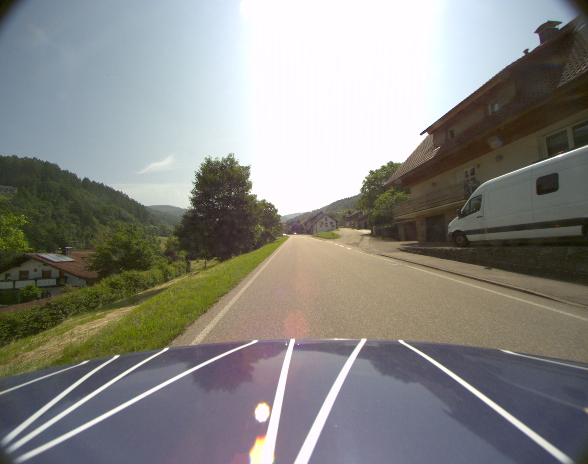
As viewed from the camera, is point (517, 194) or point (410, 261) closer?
point (517, 194)

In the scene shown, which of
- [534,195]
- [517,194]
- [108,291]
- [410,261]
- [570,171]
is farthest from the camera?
[108,291]

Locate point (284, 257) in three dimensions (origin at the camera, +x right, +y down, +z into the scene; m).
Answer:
(-0.68, 1.73, 14.22)

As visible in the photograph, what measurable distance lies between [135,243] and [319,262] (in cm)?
2788

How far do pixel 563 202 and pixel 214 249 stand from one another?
18.8 metres

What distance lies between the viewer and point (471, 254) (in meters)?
8.24

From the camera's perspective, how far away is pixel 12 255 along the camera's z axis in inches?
262

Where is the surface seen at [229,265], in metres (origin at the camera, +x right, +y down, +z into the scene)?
(-3.33, 1.72, 10.75)

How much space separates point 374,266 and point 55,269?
39.1m

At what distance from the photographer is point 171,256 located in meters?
62.4

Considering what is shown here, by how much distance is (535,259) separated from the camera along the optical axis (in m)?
6.05

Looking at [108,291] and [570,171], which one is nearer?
[570,171]

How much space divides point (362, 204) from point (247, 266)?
33591 millimetres

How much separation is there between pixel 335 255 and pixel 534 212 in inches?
384

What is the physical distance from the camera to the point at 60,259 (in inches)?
1101

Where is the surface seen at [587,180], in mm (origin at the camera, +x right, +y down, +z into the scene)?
(7215, -1263, 5215)

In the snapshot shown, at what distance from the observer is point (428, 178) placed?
15501 millimetres

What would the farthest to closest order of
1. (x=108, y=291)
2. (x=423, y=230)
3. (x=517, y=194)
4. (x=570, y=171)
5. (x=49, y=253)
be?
(x=49, y=253) > (x=108, y=291) > (x=423, y=230) > (x=517, y=194) > (x=570, y=171)

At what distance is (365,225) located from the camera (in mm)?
60358

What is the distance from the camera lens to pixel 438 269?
27.4 ft

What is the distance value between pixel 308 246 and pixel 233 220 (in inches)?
356

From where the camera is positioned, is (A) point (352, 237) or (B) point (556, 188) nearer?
(B) point (556, 188)

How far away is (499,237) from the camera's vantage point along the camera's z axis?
24.4 feet
